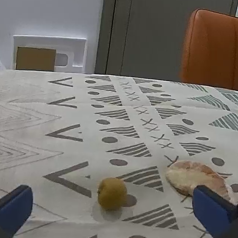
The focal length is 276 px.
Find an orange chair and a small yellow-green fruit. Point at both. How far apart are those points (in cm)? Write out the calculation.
Orange chair: at (237, 54), depth ≈ 81.1 cm
Small yellow-green fruit: at (112, 193), depth ≈ 22.1 cm
Offset in the image plane ≈ 49.0 cm
Depth offset = 81.1 − 22.1 = 59.0 cm
Distance = √(offset in the image plane² + depth offset²) = √(49.0² + 59.0²) = 76.7 cm
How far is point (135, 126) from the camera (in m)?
0.358
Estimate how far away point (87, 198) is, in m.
0.232
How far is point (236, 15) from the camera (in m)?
1.625
